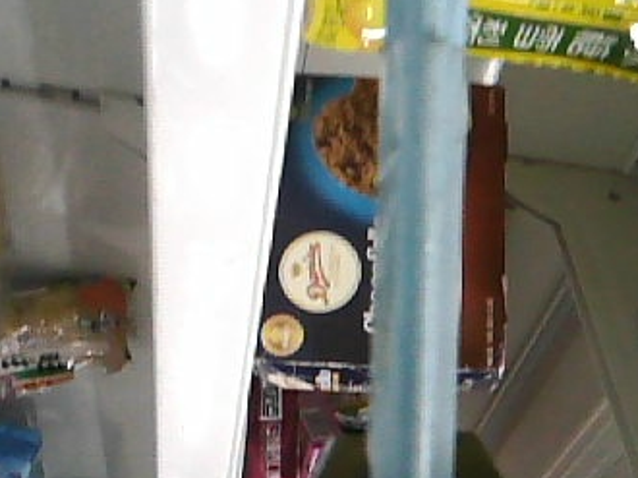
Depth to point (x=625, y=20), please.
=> Looks like 32.4 centimetres.
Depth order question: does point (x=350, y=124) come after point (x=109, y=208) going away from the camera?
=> No.
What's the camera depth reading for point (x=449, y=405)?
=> The camera is 9.5 centimetres from point (x=449, y=405).
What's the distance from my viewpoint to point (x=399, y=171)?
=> 9.1 centimetres, roughly.
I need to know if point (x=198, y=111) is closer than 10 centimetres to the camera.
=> No.
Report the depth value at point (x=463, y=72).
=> Its depth is about 9.6 centimetres.
